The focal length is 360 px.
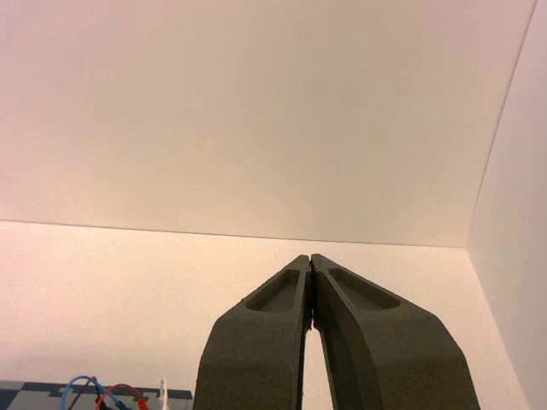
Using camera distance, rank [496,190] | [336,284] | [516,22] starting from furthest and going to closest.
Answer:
[496,190], [516,22], [336,284]

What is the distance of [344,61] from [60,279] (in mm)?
645

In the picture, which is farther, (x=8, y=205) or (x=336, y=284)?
(x=8, y=205)

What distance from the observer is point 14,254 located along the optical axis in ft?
2.52

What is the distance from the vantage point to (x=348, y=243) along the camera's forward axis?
747 mm

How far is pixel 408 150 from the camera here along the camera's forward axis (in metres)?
0.64

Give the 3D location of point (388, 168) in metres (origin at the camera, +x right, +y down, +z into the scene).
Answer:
(0.211, -0.067, 0.656)

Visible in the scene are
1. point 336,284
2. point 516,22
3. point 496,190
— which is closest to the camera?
point 336,284

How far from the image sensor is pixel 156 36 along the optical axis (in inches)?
23.69

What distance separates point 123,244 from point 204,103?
348 mm

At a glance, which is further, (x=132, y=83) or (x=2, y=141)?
(x=2, y=141)

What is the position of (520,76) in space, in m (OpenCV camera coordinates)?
(0.387, -0.202, 0.545)

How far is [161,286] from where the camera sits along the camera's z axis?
66.7 centimetres

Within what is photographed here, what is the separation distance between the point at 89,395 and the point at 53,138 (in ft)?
1.74

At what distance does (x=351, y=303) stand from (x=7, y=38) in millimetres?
799

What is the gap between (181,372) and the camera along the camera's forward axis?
524mm

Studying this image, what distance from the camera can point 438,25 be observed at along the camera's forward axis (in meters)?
0.53

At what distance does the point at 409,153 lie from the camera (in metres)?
0.64

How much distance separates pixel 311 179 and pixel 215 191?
0.642 ft

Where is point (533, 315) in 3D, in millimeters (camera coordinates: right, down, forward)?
(364, 155, 488)

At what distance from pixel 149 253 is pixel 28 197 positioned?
326 mm

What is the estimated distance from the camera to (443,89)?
0.57 meters

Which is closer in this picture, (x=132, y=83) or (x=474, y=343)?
(x=474, y=343)
